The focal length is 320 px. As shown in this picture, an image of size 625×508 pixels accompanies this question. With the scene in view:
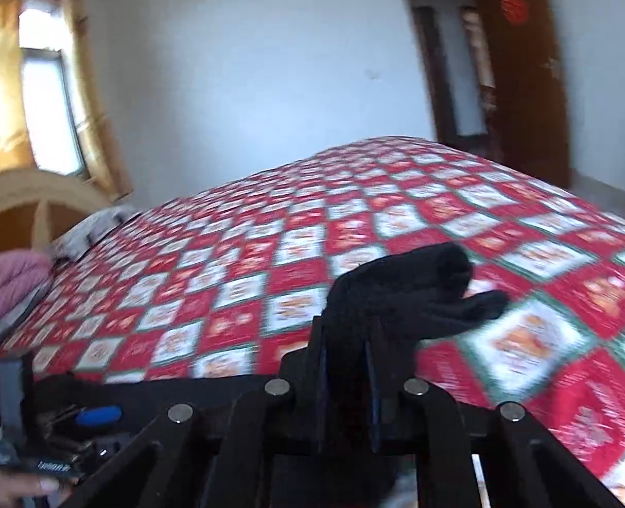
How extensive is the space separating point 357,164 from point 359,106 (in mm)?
1444

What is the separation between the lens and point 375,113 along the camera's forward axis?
2329mm

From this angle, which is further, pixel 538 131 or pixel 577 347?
pixel 538 131

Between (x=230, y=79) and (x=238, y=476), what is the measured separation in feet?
8.544

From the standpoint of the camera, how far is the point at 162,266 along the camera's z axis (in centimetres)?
73.2

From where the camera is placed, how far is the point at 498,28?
6.069ft

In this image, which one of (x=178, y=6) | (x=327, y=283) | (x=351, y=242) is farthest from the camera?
(x=178, y=6)

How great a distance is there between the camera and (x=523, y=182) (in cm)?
61.2

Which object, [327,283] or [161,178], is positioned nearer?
[327,283]

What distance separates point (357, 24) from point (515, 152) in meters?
1.835

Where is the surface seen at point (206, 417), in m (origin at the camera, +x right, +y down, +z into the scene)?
(-0.029, 0.043, 0.073)

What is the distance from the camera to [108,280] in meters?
0.745

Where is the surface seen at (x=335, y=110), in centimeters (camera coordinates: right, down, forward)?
(17.0, -112.8, 230.9)

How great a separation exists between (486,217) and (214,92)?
236.3cm

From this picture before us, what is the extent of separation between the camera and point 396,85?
88.12 inches

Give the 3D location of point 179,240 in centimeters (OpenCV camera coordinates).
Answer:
(-39.3, -3.7, 87.5)

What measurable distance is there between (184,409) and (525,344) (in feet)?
0.761

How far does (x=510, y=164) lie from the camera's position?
99.70 inches

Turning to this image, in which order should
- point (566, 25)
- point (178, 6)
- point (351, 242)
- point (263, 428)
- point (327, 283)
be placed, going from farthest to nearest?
point (178, 6)
point (566, 25)
point (351, 242)
point (327, 283)
point (263, 428)

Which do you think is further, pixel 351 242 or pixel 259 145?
pixel 259 145

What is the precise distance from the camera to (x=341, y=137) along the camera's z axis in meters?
2.403

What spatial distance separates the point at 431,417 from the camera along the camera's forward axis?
2.62 inches

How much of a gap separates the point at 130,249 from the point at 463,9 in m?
4.791
